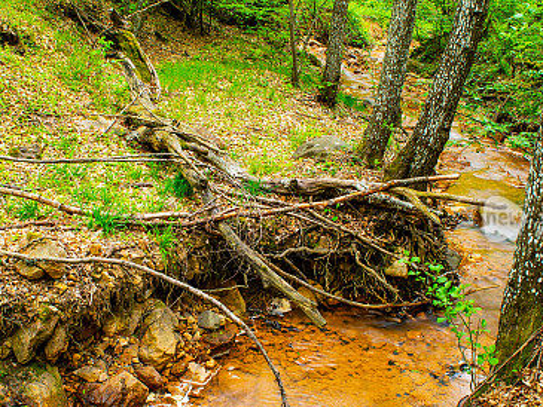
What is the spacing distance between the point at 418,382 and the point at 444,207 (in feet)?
15.3

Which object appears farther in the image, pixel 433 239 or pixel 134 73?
pixel 134 73

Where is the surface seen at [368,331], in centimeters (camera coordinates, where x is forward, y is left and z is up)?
(823, -134, -183)

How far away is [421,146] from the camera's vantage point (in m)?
9.80

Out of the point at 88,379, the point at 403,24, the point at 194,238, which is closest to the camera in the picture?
the point at 88,379

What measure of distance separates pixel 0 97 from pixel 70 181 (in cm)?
306

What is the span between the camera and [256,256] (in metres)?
7.53

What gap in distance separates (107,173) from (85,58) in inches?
197

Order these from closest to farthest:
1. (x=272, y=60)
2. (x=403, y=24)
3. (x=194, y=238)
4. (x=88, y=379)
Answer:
(x=88, y=379) < (x=194, y=238) < (x=403, y=24) < (x=272, y=60)

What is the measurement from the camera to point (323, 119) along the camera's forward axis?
14476 millimetres

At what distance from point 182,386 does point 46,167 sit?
4070 millimetres

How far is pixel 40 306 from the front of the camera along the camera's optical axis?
6024 mm

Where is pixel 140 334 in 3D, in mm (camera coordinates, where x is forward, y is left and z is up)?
(6869, 1620, -1619)

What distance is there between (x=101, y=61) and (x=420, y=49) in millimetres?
16521

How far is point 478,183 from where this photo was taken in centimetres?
1364

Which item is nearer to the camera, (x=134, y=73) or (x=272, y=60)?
(x=134, y=73)

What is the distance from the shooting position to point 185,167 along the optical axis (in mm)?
8616

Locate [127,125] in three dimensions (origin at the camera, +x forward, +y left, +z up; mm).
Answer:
(10584, 2733, 1463)

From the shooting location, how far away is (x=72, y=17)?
14.1 m

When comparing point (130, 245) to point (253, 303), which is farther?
point (253, 303)

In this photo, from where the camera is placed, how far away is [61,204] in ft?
23.3

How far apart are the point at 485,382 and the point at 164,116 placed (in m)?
7.79

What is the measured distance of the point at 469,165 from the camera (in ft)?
48.8
